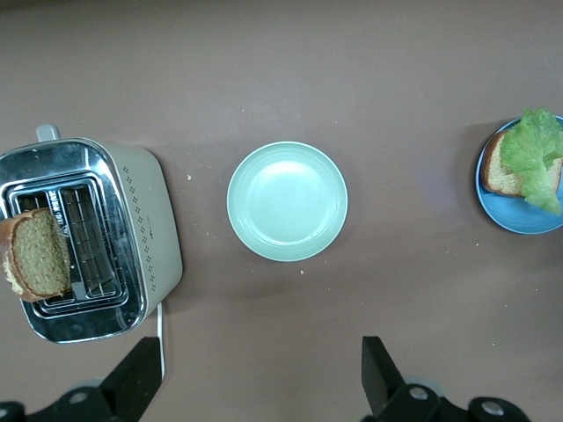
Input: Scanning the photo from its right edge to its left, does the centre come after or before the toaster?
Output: Before.
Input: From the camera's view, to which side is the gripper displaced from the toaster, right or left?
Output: Right.
